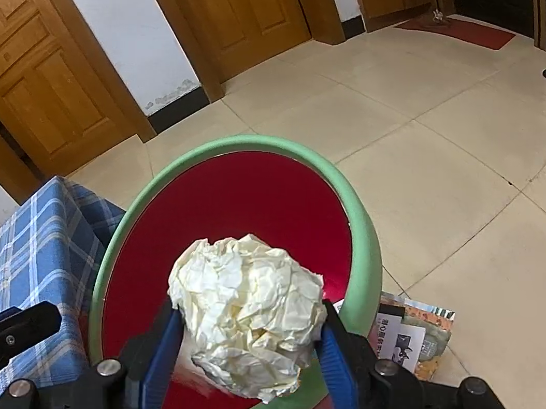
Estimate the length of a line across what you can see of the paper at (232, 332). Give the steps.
Real span: about 4.9 cm
Edge pixels: (211, 379), (273, 248)
Apparent span = sqrt((273 - 211)^2 + (379 - 248)^2) = 145 px
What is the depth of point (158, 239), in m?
0.318
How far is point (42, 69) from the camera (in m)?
1.427
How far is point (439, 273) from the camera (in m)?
0.649
